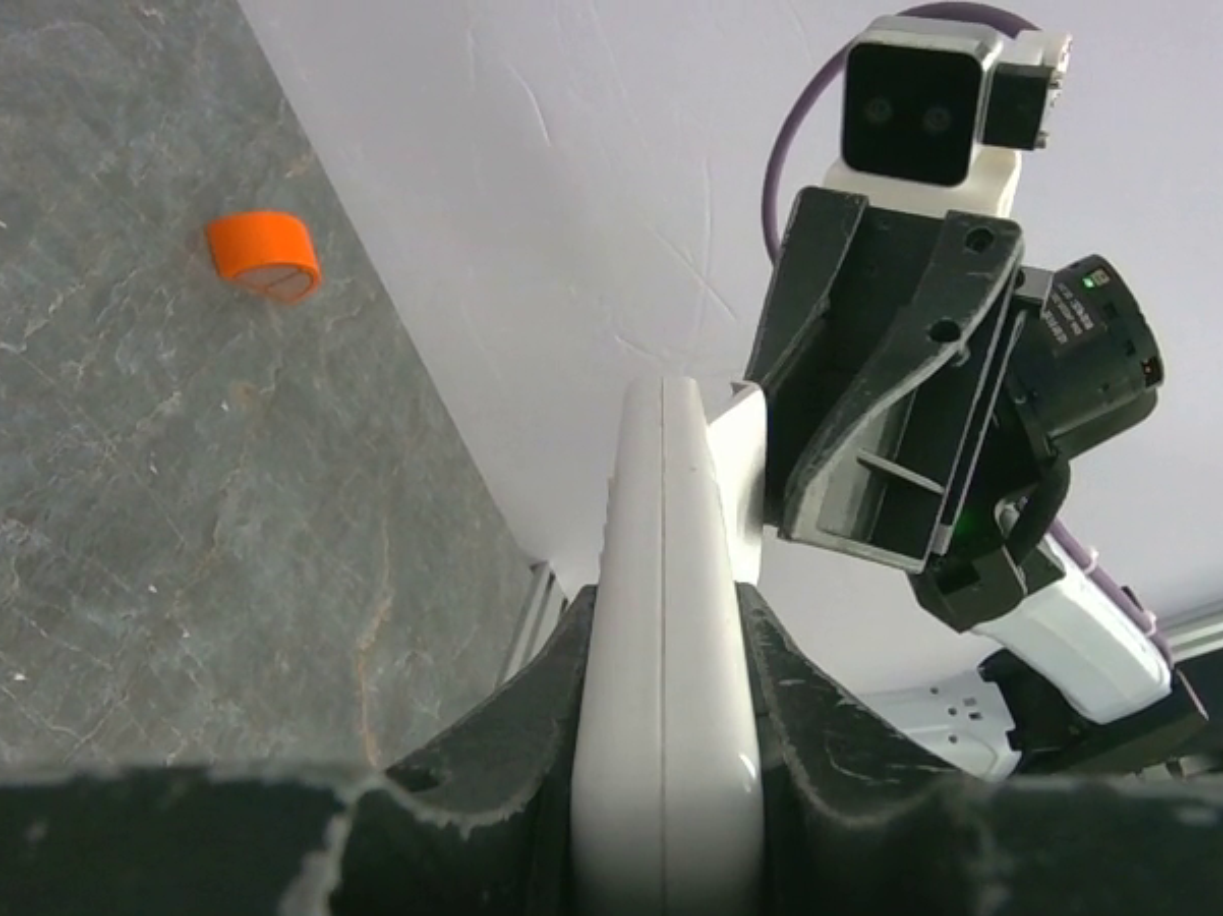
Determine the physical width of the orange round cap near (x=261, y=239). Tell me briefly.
Roughly 0.055 m.
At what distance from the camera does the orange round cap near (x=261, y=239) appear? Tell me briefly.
Estimated at 0.493 m.
